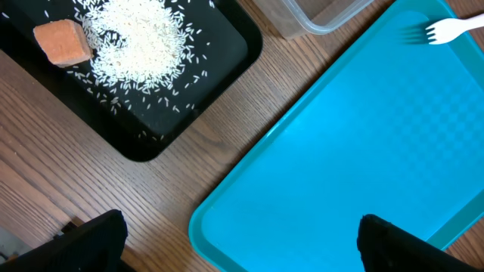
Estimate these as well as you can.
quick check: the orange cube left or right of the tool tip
left
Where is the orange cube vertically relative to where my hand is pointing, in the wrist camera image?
up 5.7 cm
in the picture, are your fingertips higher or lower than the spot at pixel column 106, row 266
higher
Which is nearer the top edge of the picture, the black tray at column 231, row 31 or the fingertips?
the black tray at column 231, row 31
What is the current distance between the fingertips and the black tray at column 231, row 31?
23.1 cm
